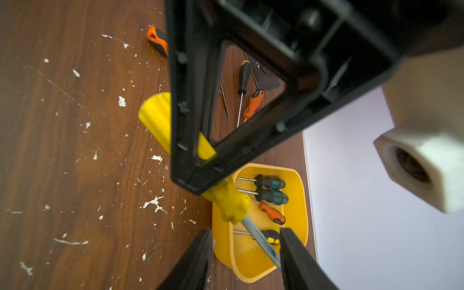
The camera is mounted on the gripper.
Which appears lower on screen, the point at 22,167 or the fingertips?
The fingertips.
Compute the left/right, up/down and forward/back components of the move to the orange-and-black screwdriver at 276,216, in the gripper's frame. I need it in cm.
7.8cm to the right, then 21.8cm down, then 20.9cm forward.
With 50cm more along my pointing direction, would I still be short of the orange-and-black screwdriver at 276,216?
No.
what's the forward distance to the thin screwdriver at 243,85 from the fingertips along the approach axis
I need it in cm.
38.6cm.
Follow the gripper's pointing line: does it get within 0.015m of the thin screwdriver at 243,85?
No.
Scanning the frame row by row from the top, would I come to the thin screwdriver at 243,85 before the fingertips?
Yes.
